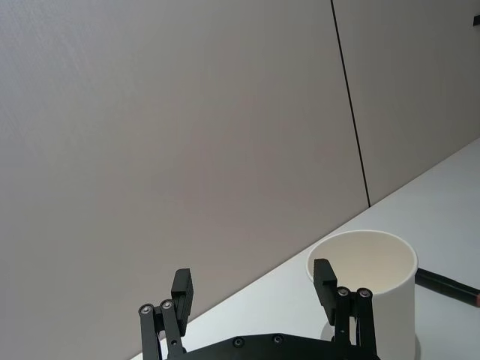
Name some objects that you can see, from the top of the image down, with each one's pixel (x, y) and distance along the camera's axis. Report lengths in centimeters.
1. white cup: [382, 262]; 27.4 cm
2. black marker: [442, 285]; 32.1 cm

